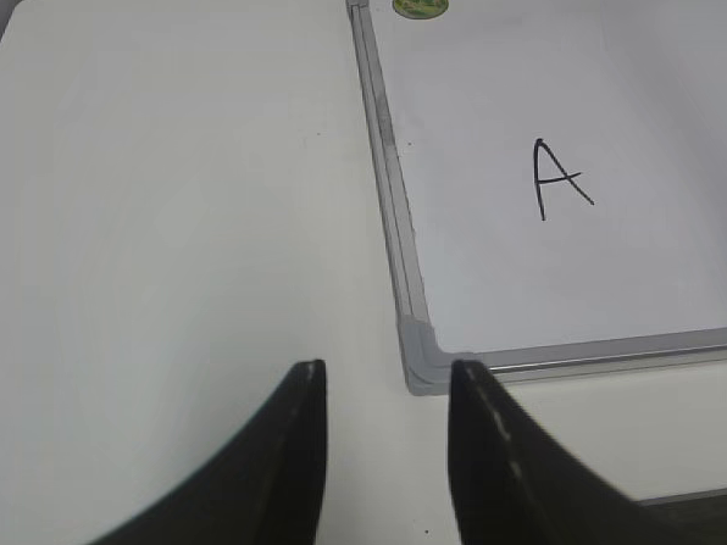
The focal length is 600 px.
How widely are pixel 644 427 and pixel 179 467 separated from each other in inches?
10.47

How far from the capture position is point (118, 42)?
1.883 ft

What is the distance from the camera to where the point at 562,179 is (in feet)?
1.485

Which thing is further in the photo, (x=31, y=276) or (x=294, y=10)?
(x=294, y=10)

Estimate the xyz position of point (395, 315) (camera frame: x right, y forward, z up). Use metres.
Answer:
(0.021, 0.397, -0.028)

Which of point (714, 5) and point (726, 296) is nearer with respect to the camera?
point (726, 296)

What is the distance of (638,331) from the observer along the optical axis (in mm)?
379

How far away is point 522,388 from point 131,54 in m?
0.463

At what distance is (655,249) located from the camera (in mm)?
414

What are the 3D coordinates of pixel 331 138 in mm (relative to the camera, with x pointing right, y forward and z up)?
(-27, 493, 111)

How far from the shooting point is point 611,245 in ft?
1.368

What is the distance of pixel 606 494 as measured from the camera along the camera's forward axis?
7.5 centimetres

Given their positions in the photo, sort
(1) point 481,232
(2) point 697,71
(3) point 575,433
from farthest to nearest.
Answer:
(2) point 697,71
(1) point 481,232
(3) point 575,433

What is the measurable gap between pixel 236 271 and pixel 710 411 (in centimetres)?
31.0

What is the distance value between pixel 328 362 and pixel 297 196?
0.466ft

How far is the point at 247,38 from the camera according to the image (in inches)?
22.58

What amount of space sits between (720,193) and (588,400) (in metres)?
0.202

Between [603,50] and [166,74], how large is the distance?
1.308 ft

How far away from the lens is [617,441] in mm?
348

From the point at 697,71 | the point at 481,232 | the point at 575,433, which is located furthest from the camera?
the point at 697,71

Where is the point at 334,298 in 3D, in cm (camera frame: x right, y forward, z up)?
(-1.9, 40.6, -1.7)

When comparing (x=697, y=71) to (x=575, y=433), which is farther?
(x=697, y=71)

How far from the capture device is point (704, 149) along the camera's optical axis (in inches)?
18.40
